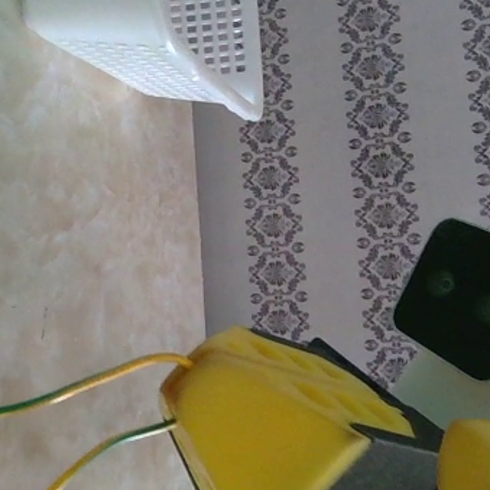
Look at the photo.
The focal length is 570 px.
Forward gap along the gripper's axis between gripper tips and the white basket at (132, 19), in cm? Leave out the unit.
25.1
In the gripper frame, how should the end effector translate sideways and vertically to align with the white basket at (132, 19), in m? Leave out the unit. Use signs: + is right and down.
(-0.024, -0.044)
